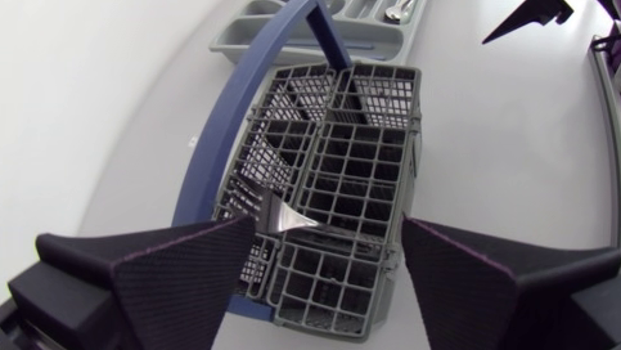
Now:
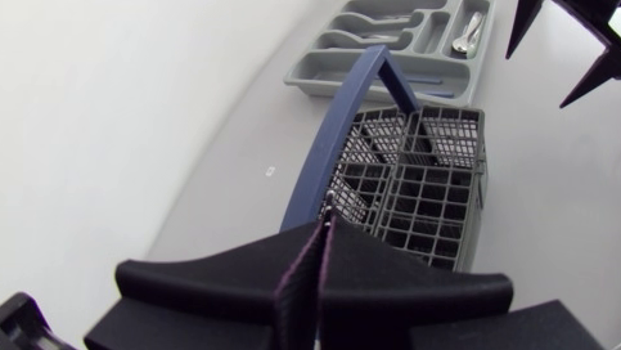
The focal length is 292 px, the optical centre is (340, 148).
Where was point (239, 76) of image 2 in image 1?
[164, 47]
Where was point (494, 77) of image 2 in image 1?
[428, 47]
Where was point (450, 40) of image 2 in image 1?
[383, 8]
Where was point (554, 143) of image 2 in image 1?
[491, 107]
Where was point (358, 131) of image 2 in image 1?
[283, 88]
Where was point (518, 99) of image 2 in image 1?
[453, 65]
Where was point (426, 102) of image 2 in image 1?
[358, 61]
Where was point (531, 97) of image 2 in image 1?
[466, 63]
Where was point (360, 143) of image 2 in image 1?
[284, 100]
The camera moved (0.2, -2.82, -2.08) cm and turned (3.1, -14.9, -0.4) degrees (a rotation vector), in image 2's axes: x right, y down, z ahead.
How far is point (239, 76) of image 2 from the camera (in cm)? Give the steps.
In image 1: (164, 47)
Lens distortion: too large to triangulate
Estimated depth ≈ 74.2 cm
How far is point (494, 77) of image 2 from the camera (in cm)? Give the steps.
In image 1: (428, 47)
Lens distortion: too large to triangulate
Estimated depth ≈ 39.8 cm
